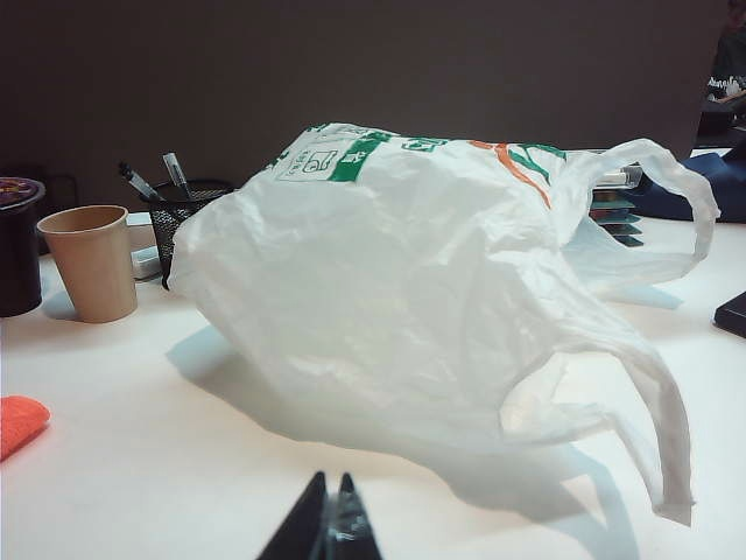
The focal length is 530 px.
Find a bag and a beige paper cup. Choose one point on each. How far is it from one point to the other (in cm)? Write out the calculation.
Bag: pixel (443, 281), depth ≈ 30.0 cm
Beige paper cup: pixel (92, 263), depth ≈ 46.7 cm
Offset across the image ≈ 29.0 cm
Depth offset = 46.7 - 30.0 = 16.7 cm
Total distance = √(offset across the image² + depth offset²) = √(29.0² + 16.7²) = 33.5 cm
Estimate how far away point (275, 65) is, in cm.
66.7
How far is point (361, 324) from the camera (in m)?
0.322
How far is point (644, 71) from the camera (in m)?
0.779
